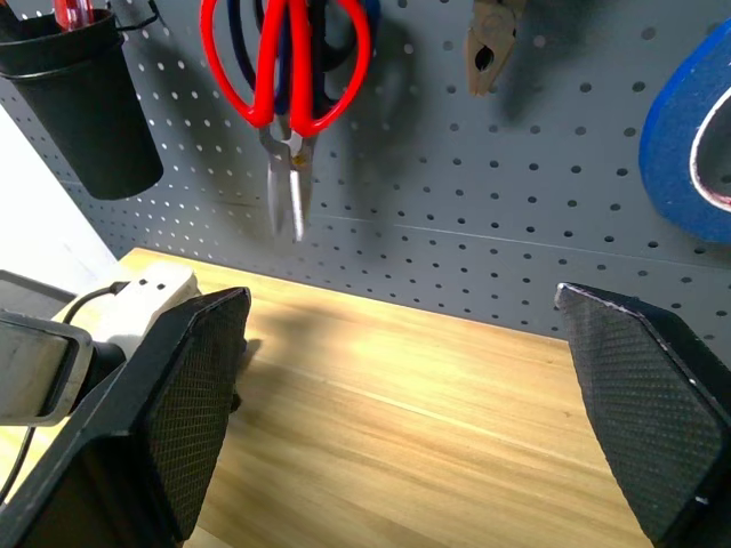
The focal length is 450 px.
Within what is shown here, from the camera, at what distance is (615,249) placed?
0.309 metres

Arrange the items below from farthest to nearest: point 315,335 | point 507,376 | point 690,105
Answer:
point 315,335 > point 507,376 > point 690,105

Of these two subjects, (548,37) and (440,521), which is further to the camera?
(440,521)

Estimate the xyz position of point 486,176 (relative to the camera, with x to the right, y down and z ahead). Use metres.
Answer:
(0.089, -0.067, 0.310)

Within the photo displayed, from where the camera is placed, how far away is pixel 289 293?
459mm

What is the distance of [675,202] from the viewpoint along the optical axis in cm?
23.5

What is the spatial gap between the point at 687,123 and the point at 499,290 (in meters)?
0.201

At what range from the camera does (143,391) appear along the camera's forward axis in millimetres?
62

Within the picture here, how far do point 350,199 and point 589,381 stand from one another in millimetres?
313

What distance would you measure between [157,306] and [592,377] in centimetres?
29.0

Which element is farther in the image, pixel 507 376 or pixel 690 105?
pixel 507 376

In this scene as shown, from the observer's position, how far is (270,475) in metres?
0.335

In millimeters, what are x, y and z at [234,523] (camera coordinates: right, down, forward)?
(-86, 177, 317)

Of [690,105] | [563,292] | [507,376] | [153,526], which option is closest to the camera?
[153,526]

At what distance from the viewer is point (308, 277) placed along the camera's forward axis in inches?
19.54

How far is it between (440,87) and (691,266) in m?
0.201

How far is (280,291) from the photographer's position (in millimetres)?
464

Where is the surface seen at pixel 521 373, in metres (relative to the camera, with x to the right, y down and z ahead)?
(0.124, 0.076, 0.340)

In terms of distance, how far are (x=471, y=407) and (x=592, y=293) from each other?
0.874 ft

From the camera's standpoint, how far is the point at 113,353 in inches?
11.65

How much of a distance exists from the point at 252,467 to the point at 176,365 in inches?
12.28

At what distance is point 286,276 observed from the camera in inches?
20.18

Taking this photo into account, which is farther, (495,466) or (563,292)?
(495,466)
